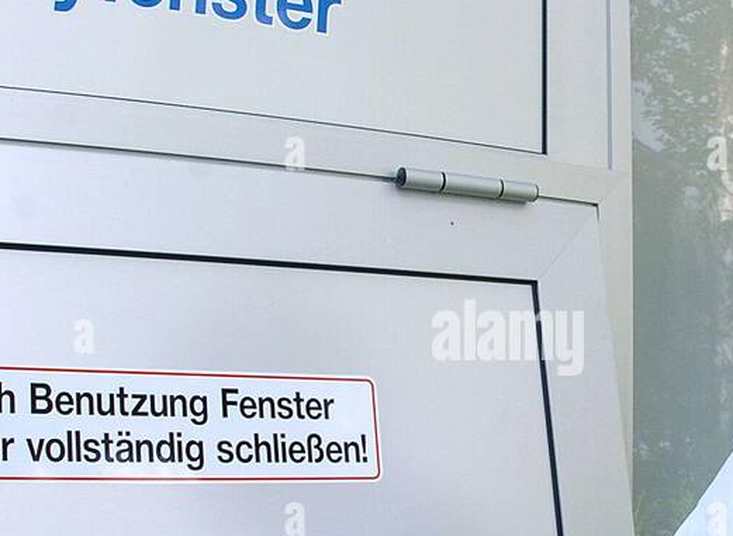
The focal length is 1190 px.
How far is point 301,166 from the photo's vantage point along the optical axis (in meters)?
1.60

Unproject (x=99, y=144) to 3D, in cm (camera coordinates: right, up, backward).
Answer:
(-32, 15, -152)

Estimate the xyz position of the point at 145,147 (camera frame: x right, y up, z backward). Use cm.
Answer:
(-27, 14, -154)

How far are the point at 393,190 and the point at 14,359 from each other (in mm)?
541

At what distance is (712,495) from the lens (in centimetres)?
153

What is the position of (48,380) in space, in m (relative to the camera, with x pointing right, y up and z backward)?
(-0.36, -0.13, -1.41)

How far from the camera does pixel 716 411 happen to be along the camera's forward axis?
7.50 feet

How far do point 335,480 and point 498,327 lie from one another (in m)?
0.34

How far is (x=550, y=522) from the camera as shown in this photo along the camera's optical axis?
64.7 inches

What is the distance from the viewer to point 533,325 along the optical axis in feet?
5.60

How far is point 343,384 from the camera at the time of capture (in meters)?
1.54

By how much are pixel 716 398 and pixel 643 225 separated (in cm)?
38

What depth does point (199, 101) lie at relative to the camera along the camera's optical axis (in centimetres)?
159

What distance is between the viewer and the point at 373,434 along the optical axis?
1.54 metres

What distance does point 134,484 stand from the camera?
141 centimetres
